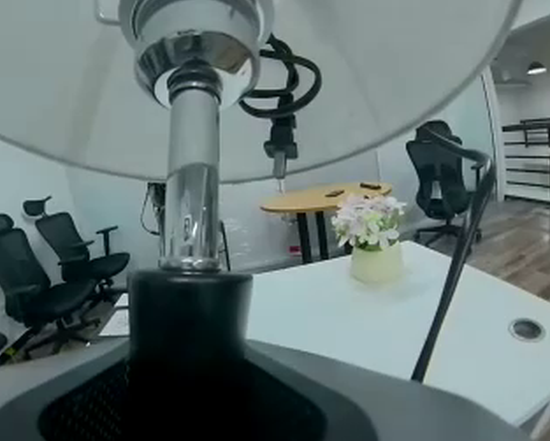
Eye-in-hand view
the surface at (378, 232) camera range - 21.9 in.
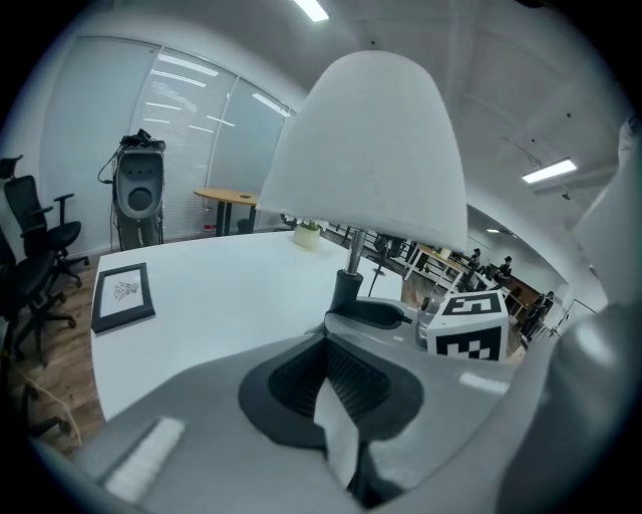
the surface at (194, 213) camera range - 65.0 in.
